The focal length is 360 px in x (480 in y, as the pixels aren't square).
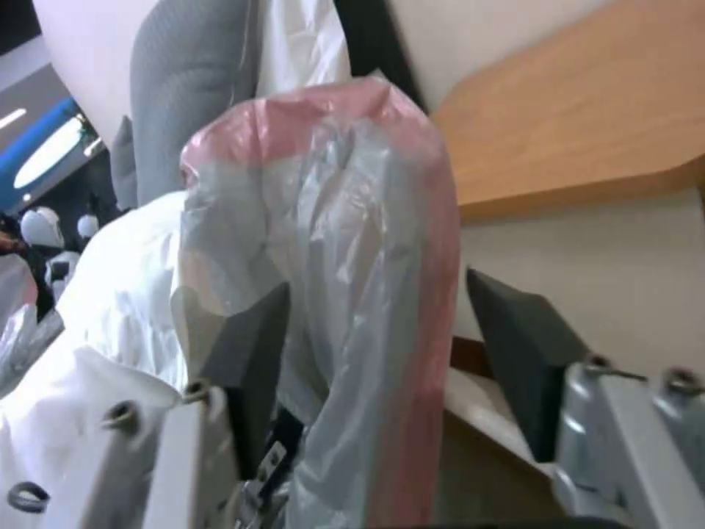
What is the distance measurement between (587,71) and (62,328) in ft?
2.40

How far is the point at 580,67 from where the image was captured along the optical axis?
0.37 m

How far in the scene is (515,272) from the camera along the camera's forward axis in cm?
35.0

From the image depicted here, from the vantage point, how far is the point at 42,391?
1.301ft

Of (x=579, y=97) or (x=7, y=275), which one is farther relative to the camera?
(x=7, y=275)

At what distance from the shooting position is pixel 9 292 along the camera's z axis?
0.60 m

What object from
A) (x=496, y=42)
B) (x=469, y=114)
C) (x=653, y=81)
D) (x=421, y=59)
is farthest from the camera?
(x=421, y=59)

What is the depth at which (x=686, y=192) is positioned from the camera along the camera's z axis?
0.22 metres

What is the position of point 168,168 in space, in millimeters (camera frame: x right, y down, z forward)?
(-312, -123, 597)

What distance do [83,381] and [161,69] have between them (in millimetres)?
417

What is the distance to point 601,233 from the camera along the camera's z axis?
271mm

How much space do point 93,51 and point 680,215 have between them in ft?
8.29

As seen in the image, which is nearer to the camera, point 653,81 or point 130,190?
point 653,81

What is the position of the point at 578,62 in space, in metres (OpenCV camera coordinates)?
(0.244, -0.167, 0.387)

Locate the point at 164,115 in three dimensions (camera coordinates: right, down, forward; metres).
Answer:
(-0.322, -0.191, 0.600)

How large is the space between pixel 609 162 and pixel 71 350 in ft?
1.80

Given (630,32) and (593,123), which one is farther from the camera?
(630,32)

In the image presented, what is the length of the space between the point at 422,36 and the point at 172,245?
1.799 feet

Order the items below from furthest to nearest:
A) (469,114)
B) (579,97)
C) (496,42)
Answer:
1. (496,42)
2. (469,114)
3. (579,97)

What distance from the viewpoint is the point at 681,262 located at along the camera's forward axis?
246mm

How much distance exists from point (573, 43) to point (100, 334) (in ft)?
1.98

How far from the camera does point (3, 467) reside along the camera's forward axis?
0.36m

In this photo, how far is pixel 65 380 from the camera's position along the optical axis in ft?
1.32
